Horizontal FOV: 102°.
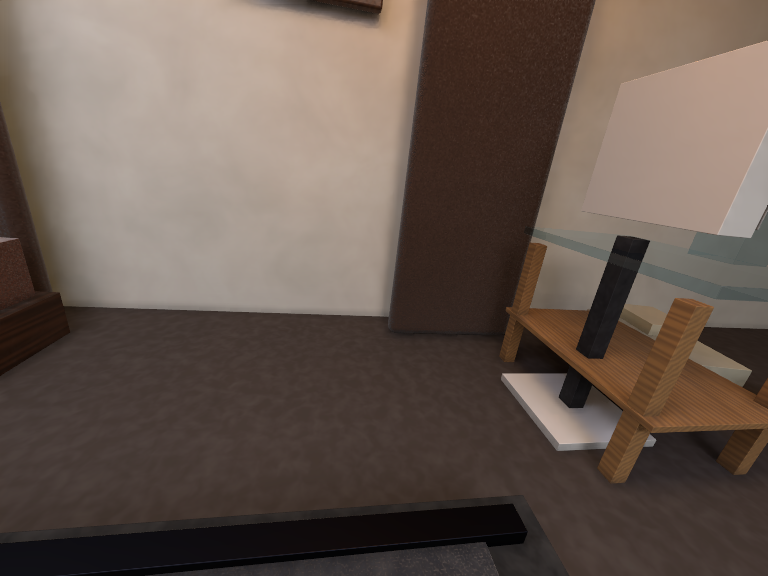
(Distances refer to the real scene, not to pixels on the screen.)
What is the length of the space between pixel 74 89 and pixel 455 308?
1822mm

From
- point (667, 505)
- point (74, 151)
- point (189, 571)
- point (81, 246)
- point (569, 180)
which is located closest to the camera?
point (189, 571)

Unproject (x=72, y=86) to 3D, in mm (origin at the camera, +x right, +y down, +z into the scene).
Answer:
(-1209, -782, 1215)

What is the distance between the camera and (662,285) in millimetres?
1973

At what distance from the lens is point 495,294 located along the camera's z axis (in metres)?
1.565

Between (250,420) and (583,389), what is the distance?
3.697 ft

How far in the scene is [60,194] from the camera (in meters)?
1.335

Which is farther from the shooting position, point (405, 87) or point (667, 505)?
point (405, 87)

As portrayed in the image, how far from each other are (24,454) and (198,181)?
108.1 centimetres

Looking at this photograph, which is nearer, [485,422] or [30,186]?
[485,422]

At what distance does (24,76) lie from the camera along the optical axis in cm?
118.4

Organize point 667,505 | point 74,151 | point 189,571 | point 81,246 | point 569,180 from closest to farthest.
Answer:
1. point 189,571
2. point 667,505
3. point 74,151
4. point 81,246
5. point 569,180

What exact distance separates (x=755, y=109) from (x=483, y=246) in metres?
0.879

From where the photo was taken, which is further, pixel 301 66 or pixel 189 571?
pixel 301 66

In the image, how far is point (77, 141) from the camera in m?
1.278

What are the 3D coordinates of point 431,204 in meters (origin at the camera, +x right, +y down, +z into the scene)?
(0.206, -0.362, 1.359)

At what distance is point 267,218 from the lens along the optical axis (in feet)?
4.889

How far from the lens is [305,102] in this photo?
4.414ft

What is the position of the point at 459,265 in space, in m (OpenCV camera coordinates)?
(0.357, -0.106, 1.481)

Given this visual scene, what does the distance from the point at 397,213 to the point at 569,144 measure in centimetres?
93.2

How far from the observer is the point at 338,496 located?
0.769 metres

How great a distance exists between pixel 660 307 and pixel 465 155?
1.764 m

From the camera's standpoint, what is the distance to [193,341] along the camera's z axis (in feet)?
4.372
